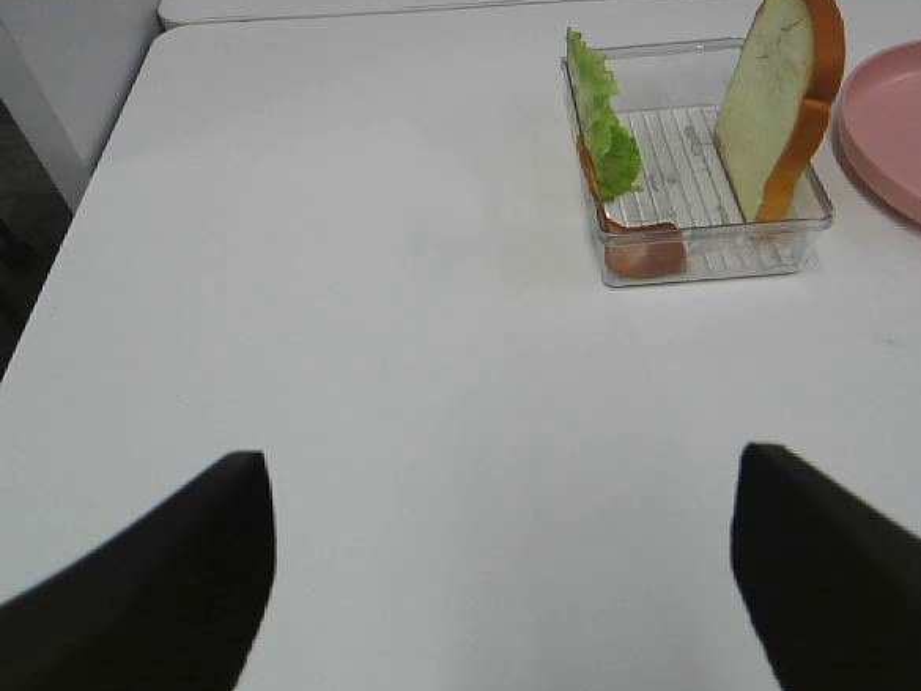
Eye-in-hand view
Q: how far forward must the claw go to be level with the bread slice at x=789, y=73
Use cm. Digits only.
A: 34.9
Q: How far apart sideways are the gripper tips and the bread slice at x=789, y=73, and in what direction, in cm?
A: right by 16.6
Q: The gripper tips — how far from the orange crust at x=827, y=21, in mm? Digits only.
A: 381
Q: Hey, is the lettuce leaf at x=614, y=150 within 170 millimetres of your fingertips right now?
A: No.
